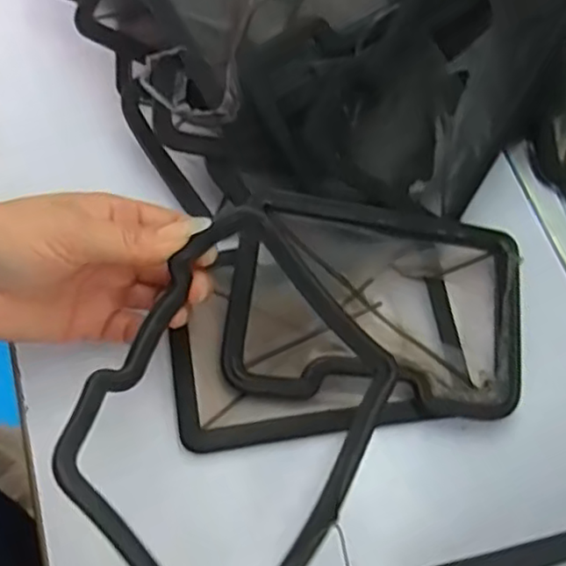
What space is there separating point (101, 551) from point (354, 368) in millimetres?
149

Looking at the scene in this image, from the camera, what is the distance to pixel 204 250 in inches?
11.51

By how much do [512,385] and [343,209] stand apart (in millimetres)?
122

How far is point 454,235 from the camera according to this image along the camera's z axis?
358 millimetres

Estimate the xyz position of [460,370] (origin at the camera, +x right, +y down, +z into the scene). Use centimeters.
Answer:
(9.0, 4.5, 34.0)

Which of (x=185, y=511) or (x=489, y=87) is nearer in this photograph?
(x=185, y=511)

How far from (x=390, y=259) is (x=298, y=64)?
0.357 ft

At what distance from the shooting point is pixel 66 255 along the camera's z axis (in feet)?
0.908

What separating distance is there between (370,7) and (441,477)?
9.29 inches

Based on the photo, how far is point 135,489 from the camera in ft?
0.984

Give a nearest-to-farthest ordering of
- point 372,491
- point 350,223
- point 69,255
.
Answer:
point 69,255
point 372,491
point 350,223

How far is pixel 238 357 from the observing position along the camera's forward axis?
12.91 inches

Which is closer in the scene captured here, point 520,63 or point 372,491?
point 372,491

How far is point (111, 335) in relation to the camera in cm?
32.2

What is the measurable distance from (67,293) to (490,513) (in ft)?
0.750

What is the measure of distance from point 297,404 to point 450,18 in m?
0.206

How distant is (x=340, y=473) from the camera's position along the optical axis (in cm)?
27.7

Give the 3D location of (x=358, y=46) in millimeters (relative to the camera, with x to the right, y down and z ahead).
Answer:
(36, -115, 334)

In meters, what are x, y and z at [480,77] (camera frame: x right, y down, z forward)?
(0.102, -0.106, 0.358)

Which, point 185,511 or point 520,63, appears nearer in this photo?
point 185,511

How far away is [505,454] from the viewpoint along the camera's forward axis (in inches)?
13.05

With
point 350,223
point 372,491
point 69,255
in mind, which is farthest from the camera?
point 350,223

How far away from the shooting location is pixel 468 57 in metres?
0.355
